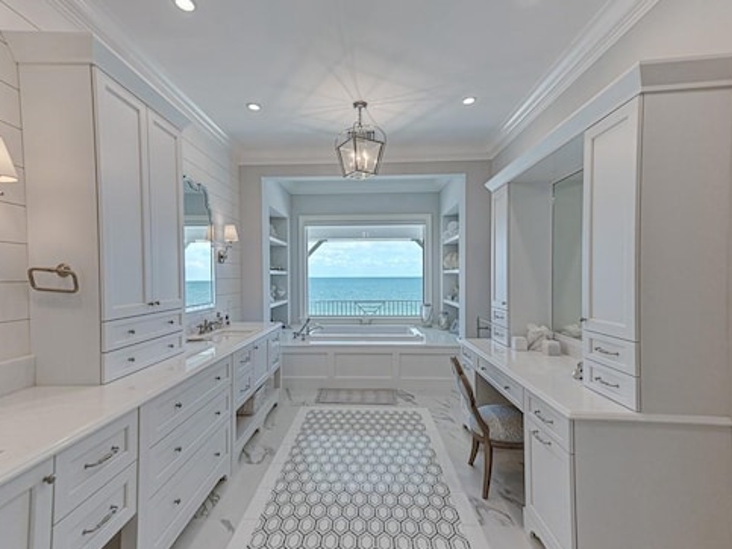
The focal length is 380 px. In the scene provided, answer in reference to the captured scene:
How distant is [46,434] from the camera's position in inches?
45.5

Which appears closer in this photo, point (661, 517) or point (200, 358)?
point (661, 517)

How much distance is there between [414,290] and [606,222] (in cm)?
446

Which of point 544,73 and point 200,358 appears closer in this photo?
point 200,358

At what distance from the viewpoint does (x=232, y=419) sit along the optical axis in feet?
8.44

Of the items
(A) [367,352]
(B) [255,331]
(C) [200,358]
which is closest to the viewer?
(C) [200,358]

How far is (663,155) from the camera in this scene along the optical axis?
5.43 ft

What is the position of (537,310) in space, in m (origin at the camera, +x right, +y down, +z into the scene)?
(1.37, 0.29, 3.09)

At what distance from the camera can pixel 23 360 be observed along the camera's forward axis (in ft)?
5.28

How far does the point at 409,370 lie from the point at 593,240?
2851mm

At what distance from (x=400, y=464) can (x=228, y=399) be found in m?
1.33

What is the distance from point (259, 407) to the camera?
330 centimetres

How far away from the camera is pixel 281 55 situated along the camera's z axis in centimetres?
250

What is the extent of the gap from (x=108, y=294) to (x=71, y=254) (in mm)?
237

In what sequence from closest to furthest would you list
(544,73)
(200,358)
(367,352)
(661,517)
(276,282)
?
(661,517) < (200,358) < (544,73) < (367,352) < (276,282)

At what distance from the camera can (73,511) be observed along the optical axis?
3.89 feet

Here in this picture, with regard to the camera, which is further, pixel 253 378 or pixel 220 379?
pixel 253 378

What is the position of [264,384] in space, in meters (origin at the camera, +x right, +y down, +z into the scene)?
(-1.01, 1.09, 3.66)

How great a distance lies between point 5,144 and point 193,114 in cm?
196

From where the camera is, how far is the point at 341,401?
4.07 metres

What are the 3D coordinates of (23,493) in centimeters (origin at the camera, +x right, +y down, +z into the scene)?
(-96, 61, 101)

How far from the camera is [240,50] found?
8.03 feet

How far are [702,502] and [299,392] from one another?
142 inches
